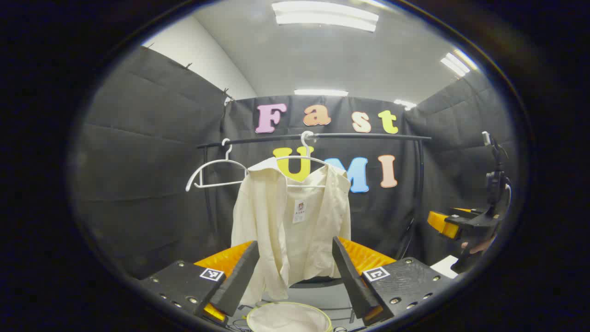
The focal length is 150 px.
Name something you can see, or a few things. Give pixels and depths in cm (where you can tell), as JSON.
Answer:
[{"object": "round laundry hamper", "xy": [288, 318]}, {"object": "dark rail", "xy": [368, 136], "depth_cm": 46.8}, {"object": "white hanger", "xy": [308, 157]}]

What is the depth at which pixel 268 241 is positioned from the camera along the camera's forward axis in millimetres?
349

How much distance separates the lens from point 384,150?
0.98 m

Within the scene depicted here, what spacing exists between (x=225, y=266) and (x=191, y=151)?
1.14 m

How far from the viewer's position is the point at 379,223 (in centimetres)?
92.4

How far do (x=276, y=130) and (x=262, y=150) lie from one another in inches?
9.94

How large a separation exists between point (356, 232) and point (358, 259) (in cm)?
104.6

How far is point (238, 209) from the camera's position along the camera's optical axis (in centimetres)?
35.3

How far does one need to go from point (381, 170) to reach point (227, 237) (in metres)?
1.38

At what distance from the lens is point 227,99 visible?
145.1 cm

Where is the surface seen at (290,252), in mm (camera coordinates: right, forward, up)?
(-18, 471, -362)

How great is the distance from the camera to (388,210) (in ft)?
3.02

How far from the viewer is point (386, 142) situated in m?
0.98

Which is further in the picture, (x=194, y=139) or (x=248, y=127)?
(x=248, y=127)

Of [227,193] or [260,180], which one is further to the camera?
[227,193]

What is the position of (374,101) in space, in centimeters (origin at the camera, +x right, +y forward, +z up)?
(70.2, 103.8, 66.4)

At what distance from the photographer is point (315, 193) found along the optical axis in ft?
1.68

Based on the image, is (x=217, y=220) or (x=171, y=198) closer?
(x=171, y=198)
